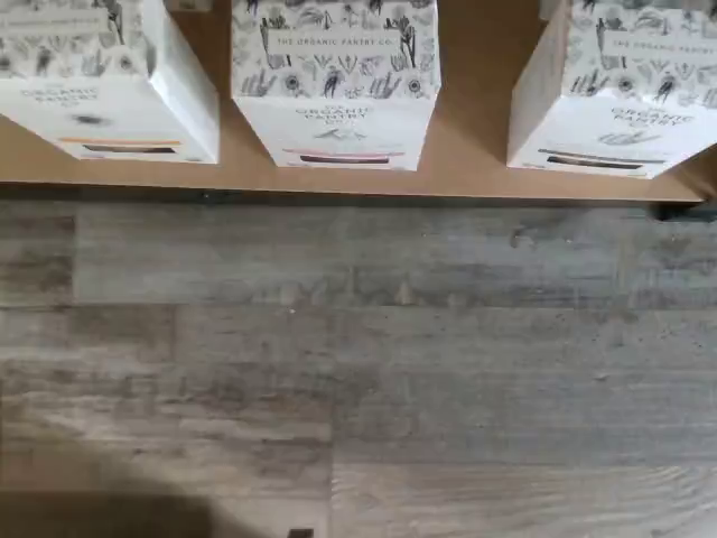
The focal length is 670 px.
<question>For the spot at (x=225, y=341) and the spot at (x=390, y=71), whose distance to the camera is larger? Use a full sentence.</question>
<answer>Of the spot at (x=225, y=341) and the spot at (x=390, y=71), the more remote from the camera is the spot at (x=225, y=341).</answer>
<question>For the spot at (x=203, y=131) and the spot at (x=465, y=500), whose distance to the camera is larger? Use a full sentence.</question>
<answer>Of the spot at (x=203, y=131) and the spot at (x=465, y=500), the more remote from the camera is the spot at (x=465, y=500).</answer>
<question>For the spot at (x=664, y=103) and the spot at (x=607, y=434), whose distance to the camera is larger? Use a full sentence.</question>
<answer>Of the spot at (x=664, y=103) and the spot at (x=607, y=434), the more remote from the camera is the spot at (x=607, y=434).</answer>
